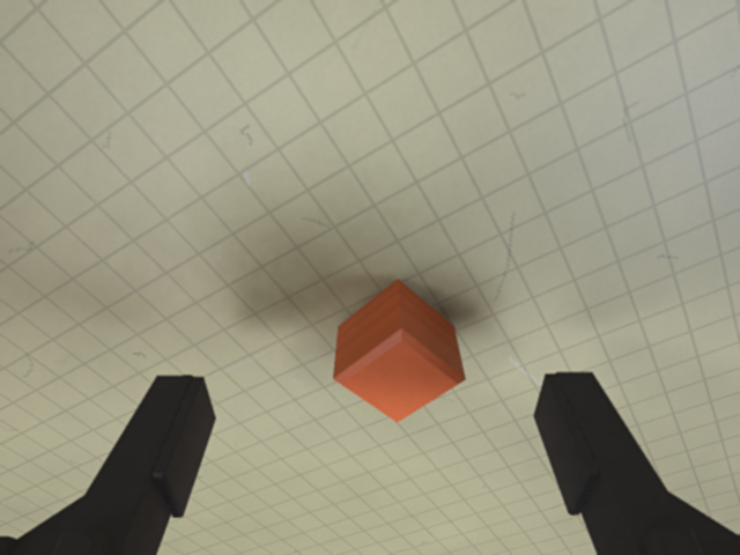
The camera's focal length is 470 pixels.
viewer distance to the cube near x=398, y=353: 10.2 centimetres
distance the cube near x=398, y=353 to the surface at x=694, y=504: 15.0 centimetres
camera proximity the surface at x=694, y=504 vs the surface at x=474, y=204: the surface at x=474, y=204
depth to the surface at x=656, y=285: 11.8 centimetres
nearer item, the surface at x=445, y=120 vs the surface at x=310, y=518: the surface at x=445, y=120
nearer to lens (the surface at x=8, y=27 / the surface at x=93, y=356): the surface at x=8, y=27
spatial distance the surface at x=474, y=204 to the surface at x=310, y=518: 14.1 centimetres
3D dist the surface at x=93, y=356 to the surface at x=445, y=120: 11.5 centimetres
